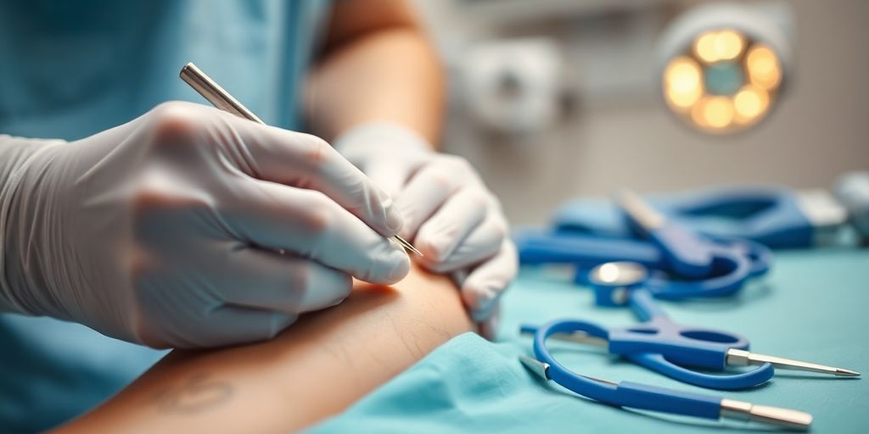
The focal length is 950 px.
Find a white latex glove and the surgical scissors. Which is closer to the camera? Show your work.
White latex glove: at (440, 213), depth ≈ 48.8 cm
Surgical scissors: at (670, 337), depth ≈ 42.8 cm
Comparison: 42.8 < 48.8
Answer: surgical scissors
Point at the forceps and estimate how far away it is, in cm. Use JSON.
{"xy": [241, 112], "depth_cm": 40.1}
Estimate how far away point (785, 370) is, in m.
0.41
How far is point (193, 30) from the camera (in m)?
0.63
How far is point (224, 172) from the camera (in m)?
0.37
